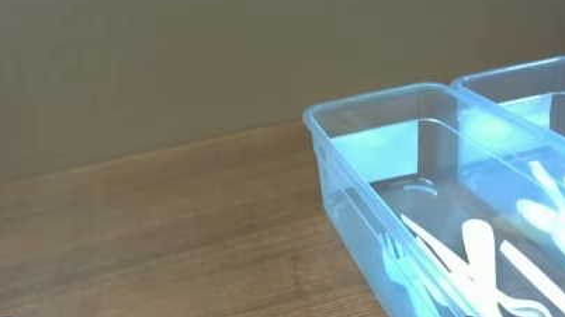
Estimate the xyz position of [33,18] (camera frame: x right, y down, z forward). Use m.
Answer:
(-0.291, -0.163, 0.515)

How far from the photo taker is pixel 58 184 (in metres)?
0.560

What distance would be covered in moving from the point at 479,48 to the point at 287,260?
45.9 centimetres

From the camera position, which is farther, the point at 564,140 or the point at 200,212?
the point at 200,212

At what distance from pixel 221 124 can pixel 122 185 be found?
6.44 inches

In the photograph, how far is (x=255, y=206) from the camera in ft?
1.522

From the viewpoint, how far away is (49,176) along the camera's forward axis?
1.930ft

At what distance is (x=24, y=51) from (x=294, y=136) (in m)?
0.348

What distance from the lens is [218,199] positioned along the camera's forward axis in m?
0.483

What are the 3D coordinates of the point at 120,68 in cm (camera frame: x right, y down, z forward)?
(-20.5, -11.4, 56.4)

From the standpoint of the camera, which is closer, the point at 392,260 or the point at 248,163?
the point at 392,260

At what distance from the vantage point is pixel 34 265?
41.4 centimetres

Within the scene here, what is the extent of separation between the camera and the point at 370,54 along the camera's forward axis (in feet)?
2.076

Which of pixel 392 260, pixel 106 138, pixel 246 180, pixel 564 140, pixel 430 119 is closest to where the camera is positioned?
pixel 392 260

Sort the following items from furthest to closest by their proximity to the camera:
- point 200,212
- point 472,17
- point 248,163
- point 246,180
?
1. point 472,17
2. point 248,163
3. point 246,180
4. point 200,212

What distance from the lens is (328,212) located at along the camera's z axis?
426 millimetres

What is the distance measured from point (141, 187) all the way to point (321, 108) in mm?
247

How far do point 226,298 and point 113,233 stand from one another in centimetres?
16.5

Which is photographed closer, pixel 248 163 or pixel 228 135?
pixel 248 163

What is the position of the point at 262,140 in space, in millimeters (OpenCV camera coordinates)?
(-28, -23, 601)

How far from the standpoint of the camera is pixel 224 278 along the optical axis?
1.220 ft

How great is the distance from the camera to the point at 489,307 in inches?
12.43

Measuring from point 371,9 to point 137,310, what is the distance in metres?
0.465
